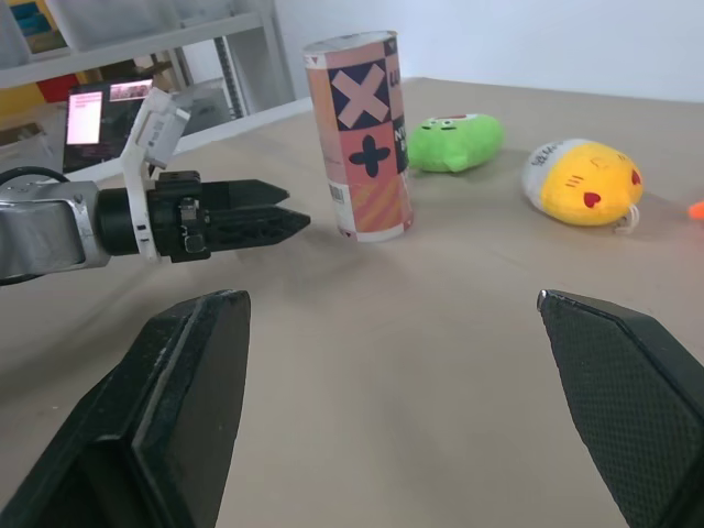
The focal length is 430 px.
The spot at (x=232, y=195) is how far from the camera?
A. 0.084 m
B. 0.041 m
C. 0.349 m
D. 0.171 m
C.
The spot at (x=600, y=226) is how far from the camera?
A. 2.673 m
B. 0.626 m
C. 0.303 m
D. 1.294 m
C.
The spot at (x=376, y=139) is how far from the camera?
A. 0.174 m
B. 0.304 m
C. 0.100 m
B.
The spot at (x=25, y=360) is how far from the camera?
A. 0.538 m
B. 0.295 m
B.
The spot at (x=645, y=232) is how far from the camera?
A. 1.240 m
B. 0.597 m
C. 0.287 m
C.
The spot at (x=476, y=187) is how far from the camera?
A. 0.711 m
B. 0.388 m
B.
